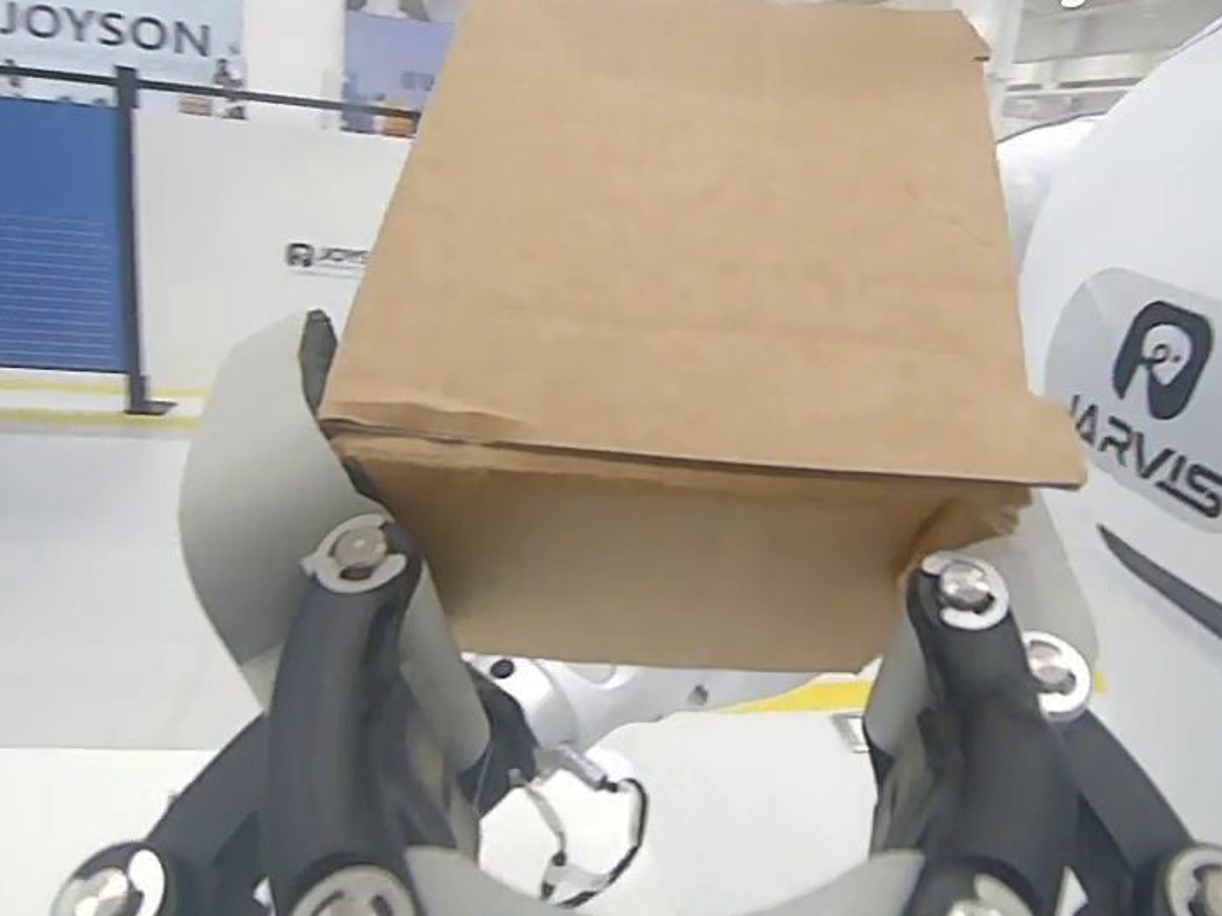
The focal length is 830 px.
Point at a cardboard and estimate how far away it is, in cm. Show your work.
Position in the image: (678, 358)
Edge pixels: (352, 310), (1022, 352)
Size in the image = √((1022 − 352)² + (352 − 310)²) = 671 px
Actual size ≈ 7.8 cm
Distance from the camera = focal length × actual size ÷ size in the image = 830 × 7.8 ÷ 671 = 9.6 cm
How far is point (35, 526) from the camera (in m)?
2.150
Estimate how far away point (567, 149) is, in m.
0.109
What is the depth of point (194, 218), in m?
2.780
